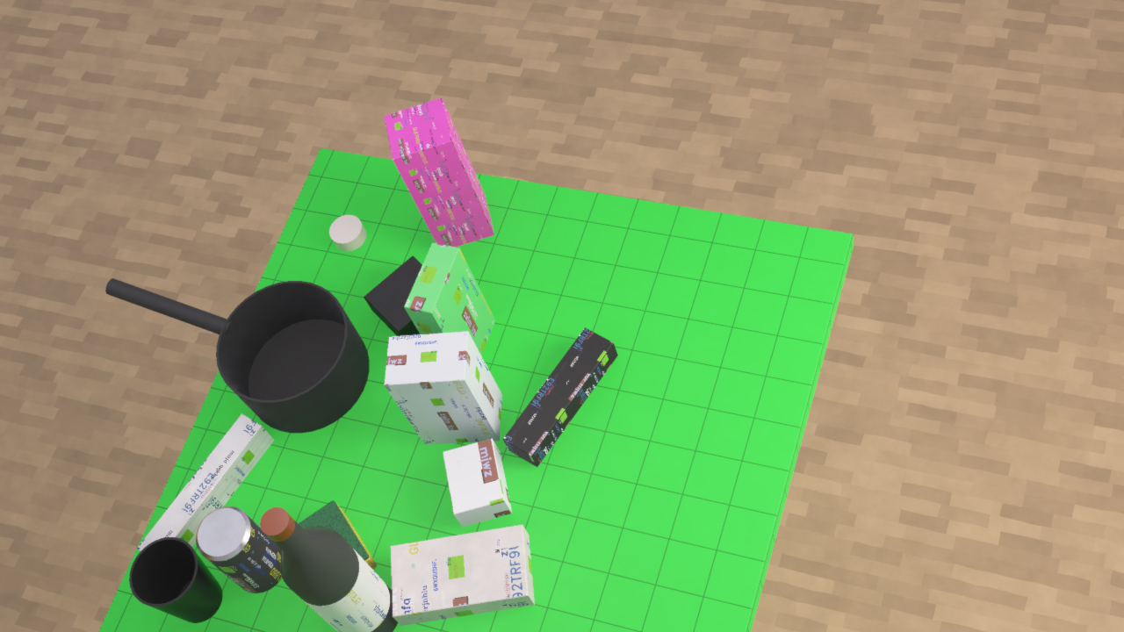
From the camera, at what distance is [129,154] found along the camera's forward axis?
336.9 cm

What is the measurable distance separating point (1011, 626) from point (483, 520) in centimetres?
114.6

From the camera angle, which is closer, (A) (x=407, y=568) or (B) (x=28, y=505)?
(A) (x=407, y=568)

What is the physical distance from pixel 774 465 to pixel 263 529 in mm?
597

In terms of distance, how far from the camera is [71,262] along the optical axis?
3249 mm

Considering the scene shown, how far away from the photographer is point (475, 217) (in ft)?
6.219

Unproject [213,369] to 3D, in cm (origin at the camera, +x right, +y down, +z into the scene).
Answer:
(-71.8, 11.1, 303.4)

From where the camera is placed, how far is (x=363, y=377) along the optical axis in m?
1.856

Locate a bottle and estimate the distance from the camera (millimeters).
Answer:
(329, 575), 1530 millimeters

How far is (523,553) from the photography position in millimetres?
1675

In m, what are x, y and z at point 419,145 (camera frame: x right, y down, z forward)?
(-0.171, -0.205, 1.763)

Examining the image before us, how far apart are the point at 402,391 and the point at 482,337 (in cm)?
19.4

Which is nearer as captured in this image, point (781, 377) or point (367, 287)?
point (781, 377)

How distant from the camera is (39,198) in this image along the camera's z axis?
3.358 metres

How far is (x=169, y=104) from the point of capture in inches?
134.55

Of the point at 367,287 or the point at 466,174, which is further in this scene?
the point at 367,287

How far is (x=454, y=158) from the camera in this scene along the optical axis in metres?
1.785

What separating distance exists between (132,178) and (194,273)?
0.330 meters
